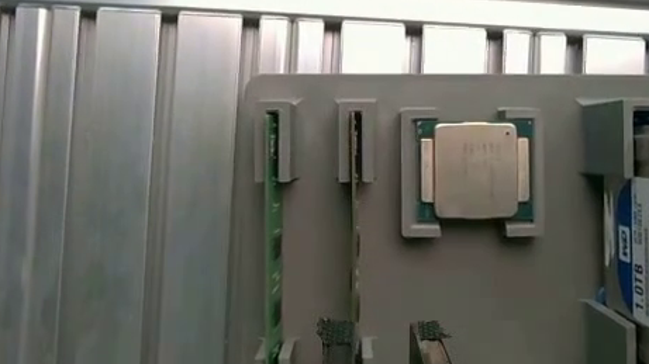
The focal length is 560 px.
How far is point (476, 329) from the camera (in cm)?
25.9
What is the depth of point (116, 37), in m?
0.269
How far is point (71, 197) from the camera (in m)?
0.266
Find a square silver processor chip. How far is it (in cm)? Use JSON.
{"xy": [476, 159], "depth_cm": 24.8}
